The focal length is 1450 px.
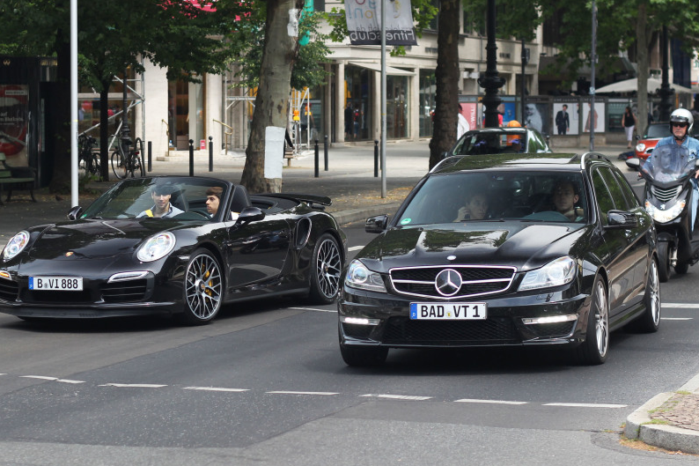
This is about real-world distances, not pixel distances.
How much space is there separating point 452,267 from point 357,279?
2.22 feet

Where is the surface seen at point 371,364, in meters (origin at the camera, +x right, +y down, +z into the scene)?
(0.16, 0.93, 10.29)

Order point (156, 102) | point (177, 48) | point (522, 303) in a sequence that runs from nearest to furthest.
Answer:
point (522, 303) < point (177, 48) < point (156, 102)

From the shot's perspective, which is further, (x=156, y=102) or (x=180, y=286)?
(x=156, y=102)

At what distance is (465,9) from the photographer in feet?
193

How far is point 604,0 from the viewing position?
53.1m

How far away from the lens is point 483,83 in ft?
123

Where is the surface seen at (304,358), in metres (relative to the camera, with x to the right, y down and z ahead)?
(-0.34, 0.93, 10.83)

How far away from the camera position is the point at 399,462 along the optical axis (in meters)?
7.08

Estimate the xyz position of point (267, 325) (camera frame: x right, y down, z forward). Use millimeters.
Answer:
(-726, 816, 12812)

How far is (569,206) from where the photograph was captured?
10.9m

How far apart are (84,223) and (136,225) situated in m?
0.59

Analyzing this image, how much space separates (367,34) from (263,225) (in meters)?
17.5

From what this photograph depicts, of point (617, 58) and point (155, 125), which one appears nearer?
point (155, 125)

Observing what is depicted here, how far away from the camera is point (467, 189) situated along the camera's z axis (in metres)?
11.2

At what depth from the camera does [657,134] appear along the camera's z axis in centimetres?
4260

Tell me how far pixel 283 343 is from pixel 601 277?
2.70 metres

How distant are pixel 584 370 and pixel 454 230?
1358 millimetres

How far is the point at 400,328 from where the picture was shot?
31.9 ft

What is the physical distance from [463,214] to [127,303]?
3042 mm

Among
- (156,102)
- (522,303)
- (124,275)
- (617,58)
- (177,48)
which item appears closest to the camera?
(522,303)

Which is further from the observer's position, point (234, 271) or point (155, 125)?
point (155, 125)

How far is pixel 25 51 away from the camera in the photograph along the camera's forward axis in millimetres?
34075
